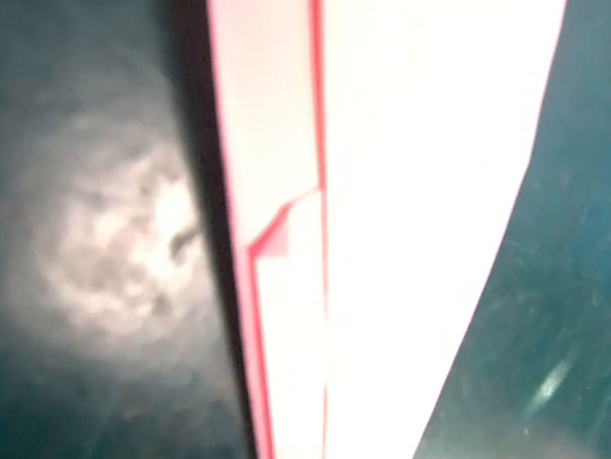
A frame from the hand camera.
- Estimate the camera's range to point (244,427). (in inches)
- ~2.7 inches
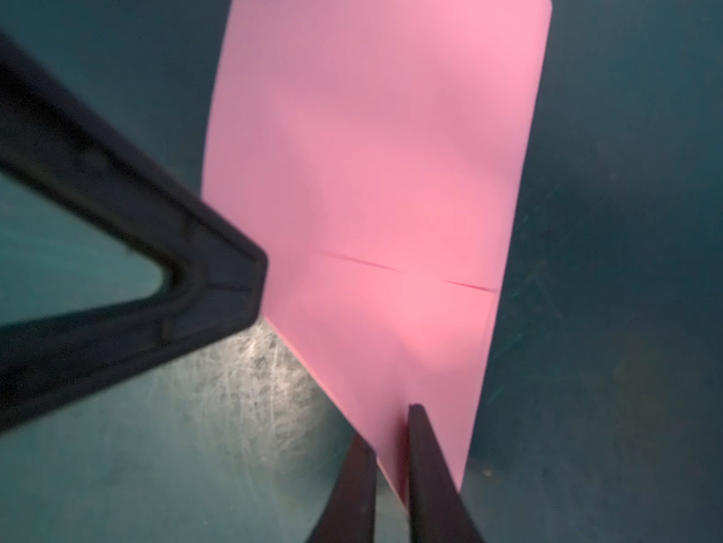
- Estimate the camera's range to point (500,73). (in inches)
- ~4.2 inches
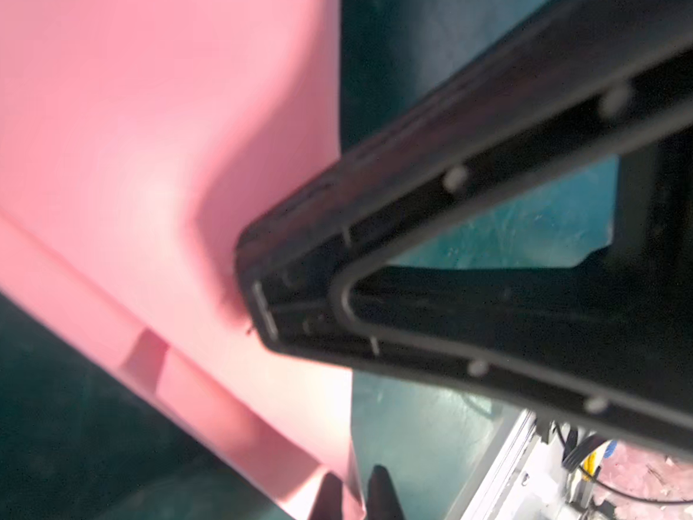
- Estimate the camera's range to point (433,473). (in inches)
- ~6.8 inches
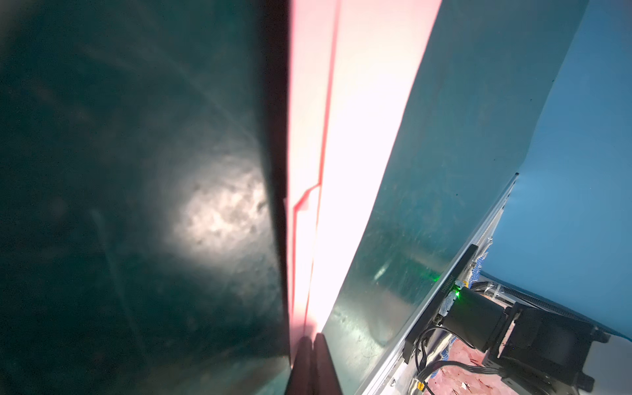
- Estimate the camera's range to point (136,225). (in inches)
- ~1.5 inches
